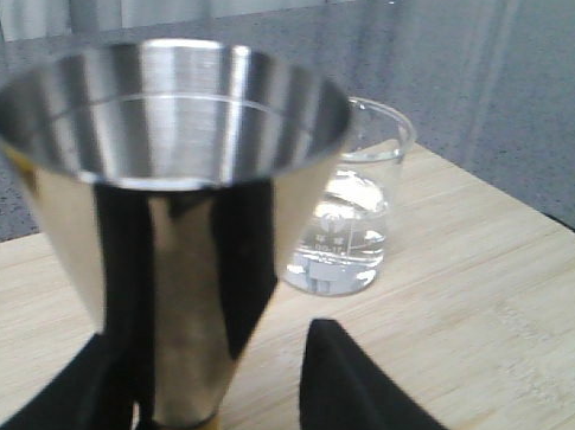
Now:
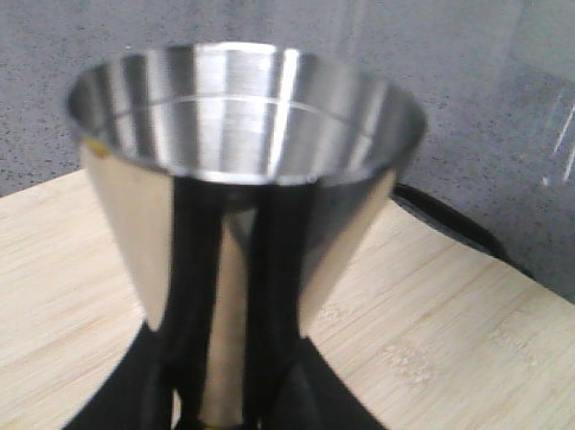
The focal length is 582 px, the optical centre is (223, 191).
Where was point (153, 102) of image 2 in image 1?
moved
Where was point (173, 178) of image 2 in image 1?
moved
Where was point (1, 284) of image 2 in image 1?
hidden
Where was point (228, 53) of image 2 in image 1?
moved
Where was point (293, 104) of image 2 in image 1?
moved
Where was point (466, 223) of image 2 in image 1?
out of view
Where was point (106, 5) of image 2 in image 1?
[233, 38]
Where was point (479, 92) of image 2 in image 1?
out of view
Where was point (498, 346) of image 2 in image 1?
out of view
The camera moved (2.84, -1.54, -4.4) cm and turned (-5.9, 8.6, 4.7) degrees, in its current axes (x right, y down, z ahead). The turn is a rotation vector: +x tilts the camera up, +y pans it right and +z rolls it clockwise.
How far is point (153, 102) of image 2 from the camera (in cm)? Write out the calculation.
In image 1: it moved, so can't triangulate
Depth by eye ≈ 10.1 cm
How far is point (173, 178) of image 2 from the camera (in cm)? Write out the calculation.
In image 1: it moved, so can't triangulate
Depth by eye ≈ 6.0 cm
